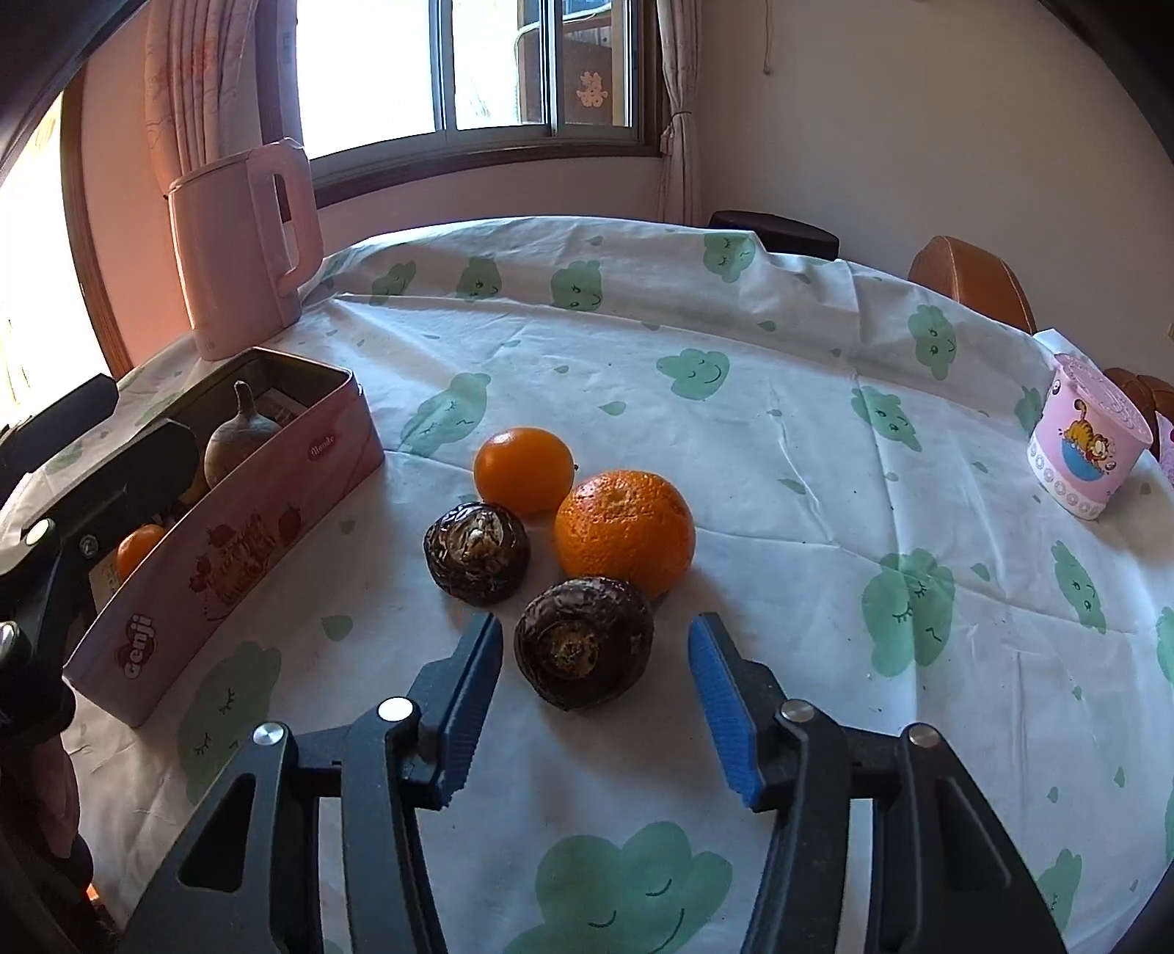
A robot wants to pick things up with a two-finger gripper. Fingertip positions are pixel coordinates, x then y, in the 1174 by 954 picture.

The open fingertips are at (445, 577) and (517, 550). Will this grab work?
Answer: No

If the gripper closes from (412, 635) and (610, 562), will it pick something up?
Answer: No

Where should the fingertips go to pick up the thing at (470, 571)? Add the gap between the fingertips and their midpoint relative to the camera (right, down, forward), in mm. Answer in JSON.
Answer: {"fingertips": [[412, 547], [555, 572]], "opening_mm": 57, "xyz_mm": [-40, 19, 157]}

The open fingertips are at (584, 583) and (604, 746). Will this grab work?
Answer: Yes

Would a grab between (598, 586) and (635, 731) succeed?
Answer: Yes

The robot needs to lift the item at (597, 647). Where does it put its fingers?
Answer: [[568, 572], [613, 756]]

